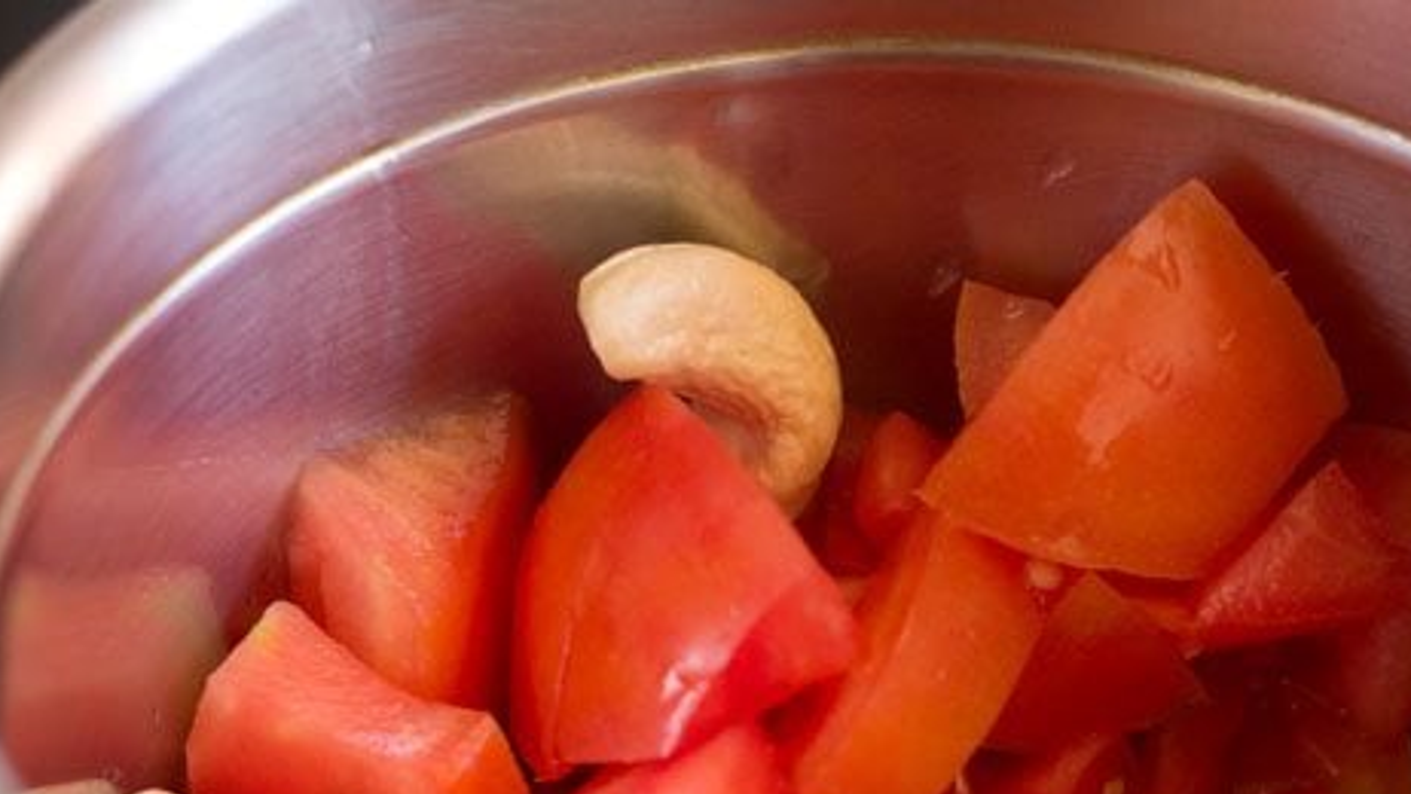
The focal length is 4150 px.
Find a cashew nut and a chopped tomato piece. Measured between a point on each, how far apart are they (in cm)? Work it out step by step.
Cashew nut: at (722, 352), depth ≈ 28.6 cm
Chopped tomato piece: at (1149, 404), depth ≈ 28.6 cm
Difference across the image ≈ 3.0 cm
Depth difference = 28.6 − 28.6 = 0.0 cm
Total distance = √(difference across the image² + depth difference²) = √(3.0² + 0.0²) = 3.0 cm
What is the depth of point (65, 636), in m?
0.270
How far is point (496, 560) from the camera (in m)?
0.294
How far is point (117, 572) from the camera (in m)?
0.277
